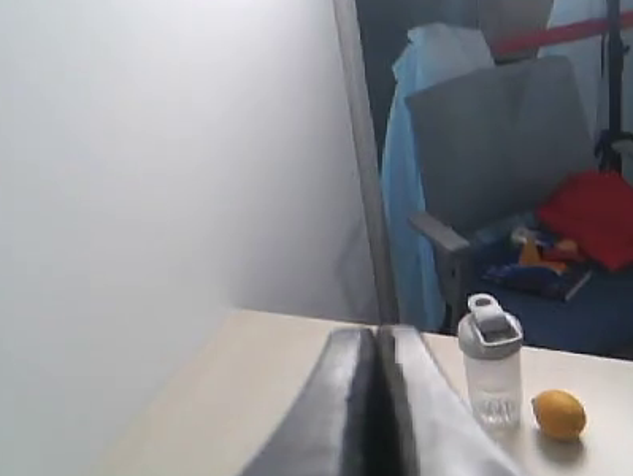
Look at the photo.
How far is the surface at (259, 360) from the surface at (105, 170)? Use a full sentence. Between the surface at (259, 360) and the surface at (105, 170), the distance is 37.0cm.
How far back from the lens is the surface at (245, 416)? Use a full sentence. The range from the camera to the surface at (245, 416) is 108.0cm.
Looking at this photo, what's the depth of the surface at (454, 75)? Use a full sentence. Relative to the camera, the surface at (454, 75) sits at a depth of 189.1cm.
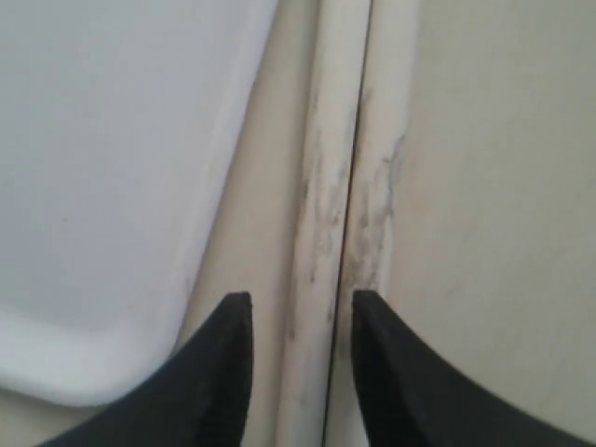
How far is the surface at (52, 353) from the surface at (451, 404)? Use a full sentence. Between the surface at (52, 353) and the surface at (451, 404), the distance is 12.5cm.
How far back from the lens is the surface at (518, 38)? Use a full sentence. The range from the camera to the surface at (518, 38) is 13.4cm.
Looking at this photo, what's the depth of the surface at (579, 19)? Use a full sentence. Relative to the camera, the surface at (579, 19) sits at a depth of 13.3cm.
